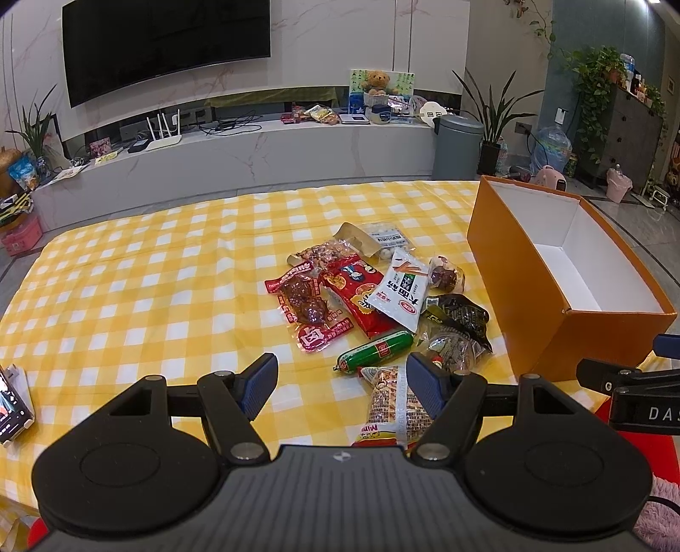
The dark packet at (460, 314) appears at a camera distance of 336 mm.
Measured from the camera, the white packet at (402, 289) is 365 mm away.
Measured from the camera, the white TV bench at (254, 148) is 1430 mm away.
